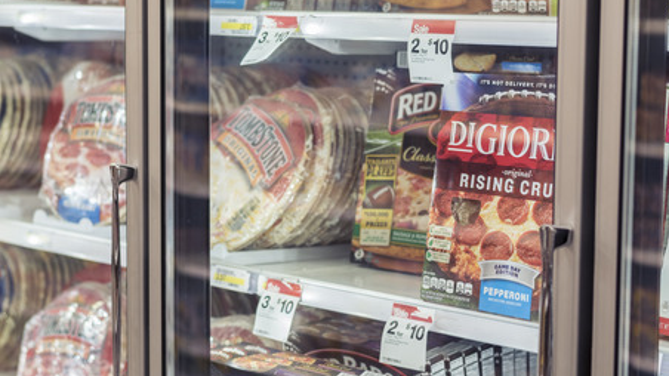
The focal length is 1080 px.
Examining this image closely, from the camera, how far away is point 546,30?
4.71 ft

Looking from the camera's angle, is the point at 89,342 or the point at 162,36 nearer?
the point at 162,36

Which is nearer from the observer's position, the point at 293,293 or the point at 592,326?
the point at 592,326

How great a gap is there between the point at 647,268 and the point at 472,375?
1.58 ft

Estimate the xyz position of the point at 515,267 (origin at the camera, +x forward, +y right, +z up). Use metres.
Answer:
(1.60, 0.27, -0.12)

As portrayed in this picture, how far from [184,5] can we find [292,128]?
32 cm

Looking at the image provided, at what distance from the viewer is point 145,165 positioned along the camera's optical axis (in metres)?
1.81

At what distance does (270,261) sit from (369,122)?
31cm

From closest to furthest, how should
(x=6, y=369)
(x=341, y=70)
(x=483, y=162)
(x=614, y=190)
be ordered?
(x=614, y=190)
(x=483, y=162)
(x=341, y=70)
(x=6, y=369)

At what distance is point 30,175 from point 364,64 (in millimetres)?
974

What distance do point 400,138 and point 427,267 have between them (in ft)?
0.92

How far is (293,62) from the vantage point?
2.13 meters

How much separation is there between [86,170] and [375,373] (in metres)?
0.82

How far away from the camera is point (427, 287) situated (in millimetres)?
1688

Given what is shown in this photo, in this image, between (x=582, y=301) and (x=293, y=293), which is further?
(x=293, y=293)

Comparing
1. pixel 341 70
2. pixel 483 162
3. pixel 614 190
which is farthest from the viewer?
pixel 341 70

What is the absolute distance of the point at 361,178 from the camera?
196 cm

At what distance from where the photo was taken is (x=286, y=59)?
2126 mm

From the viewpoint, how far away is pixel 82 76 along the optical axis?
7.96 ft

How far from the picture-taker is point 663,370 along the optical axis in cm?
140

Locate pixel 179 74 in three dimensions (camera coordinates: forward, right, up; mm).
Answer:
(1801, -259, 189)

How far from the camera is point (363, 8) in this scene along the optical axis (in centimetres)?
195

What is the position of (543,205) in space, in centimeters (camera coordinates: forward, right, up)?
(159, 30, -2)
